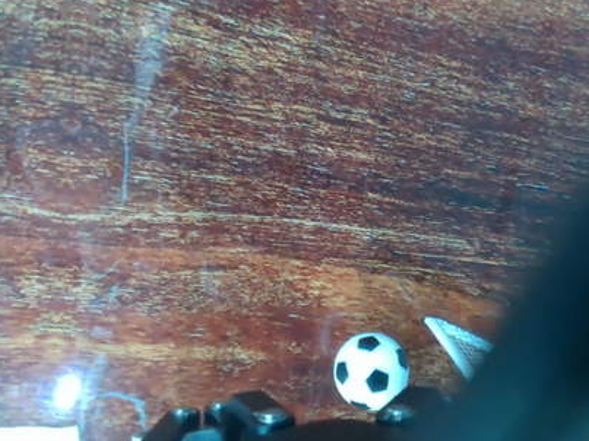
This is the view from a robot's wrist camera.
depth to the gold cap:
can't see any gold cap
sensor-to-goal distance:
33.7 cm
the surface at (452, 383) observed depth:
34.4 cm
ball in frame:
yes
